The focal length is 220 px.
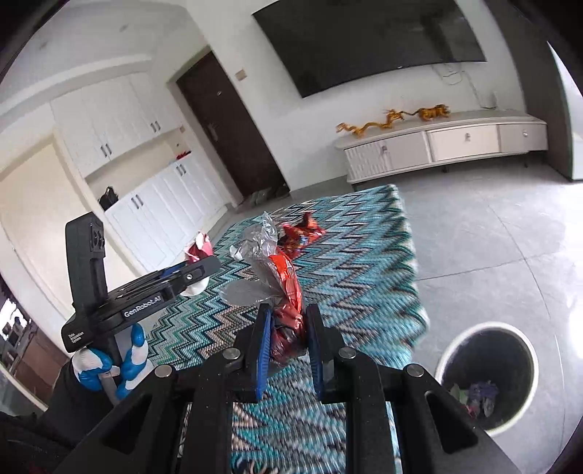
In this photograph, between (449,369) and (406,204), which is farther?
(406,204)

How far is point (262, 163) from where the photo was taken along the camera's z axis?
2537mm

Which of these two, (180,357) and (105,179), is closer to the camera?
(180,357)

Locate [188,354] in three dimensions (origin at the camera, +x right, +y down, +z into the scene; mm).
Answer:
(-191, 192, 369)

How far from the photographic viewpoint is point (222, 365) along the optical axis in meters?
0.070

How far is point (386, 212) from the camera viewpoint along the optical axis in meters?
0.423

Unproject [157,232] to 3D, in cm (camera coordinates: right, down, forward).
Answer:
(-130.0, -21.1, 196.0)

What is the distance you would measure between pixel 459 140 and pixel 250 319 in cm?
162.5

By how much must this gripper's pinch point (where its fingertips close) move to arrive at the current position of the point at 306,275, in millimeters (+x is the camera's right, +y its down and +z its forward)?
(32, 1, 270)

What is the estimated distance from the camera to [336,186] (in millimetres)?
1773

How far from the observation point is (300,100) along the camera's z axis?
1.440 m

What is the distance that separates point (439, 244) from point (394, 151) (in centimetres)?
74.2

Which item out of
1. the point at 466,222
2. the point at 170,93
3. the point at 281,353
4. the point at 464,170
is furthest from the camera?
the point at 170,93

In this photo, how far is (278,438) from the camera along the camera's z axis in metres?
0.191

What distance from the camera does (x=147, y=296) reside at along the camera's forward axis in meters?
0.147

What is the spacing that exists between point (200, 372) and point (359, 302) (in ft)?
0.882

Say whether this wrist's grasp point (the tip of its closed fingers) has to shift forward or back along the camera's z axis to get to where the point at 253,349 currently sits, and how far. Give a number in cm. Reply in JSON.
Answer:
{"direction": "back", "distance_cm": 4.8}

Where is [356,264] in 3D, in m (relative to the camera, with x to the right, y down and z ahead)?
(0.114, 0.017, 0.360)

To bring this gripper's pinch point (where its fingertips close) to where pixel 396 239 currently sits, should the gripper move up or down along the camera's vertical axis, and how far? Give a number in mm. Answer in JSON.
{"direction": "up", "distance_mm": 61}

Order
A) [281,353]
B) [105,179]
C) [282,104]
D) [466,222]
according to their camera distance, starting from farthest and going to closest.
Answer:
[105,179], [282,104], [466,222], [281,353]

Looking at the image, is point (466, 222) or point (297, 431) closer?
point (297, 431)

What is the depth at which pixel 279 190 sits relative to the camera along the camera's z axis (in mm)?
2290

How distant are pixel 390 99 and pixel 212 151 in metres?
2.203

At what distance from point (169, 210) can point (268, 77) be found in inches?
63.99

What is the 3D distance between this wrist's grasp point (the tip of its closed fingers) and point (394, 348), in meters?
0.166

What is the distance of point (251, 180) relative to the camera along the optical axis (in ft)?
9.073

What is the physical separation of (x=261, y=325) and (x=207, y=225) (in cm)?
269.7
